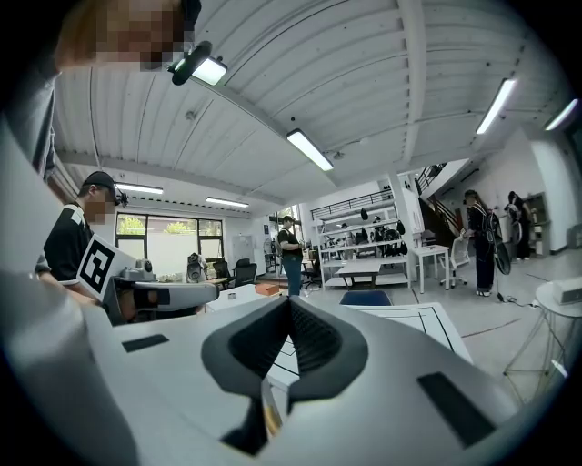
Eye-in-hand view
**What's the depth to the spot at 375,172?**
2.96 m

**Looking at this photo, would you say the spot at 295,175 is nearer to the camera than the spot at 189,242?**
Yes

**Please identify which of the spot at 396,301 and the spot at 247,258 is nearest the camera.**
The spot at 396,301

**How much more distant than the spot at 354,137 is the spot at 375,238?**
0.92 m

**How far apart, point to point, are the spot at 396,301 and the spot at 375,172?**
2.89 m

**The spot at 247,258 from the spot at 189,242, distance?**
2.90 m

